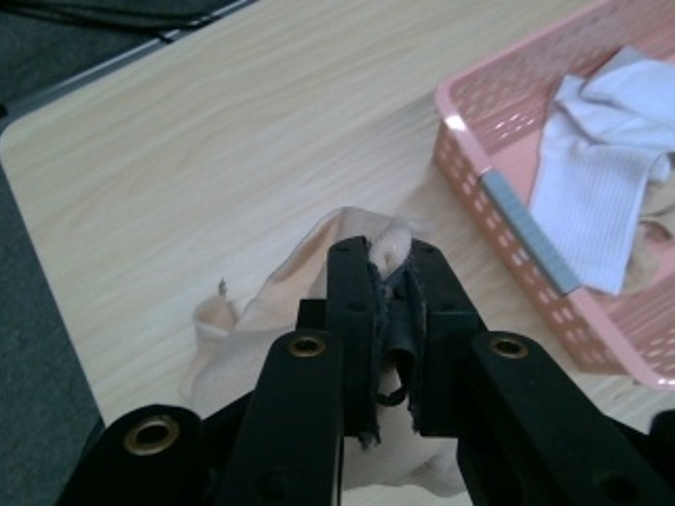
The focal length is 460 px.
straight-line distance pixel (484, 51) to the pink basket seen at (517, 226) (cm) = 20.5
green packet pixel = Not in view
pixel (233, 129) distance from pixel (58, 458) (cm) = 89.1
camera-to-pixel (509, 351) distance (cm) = 7.4
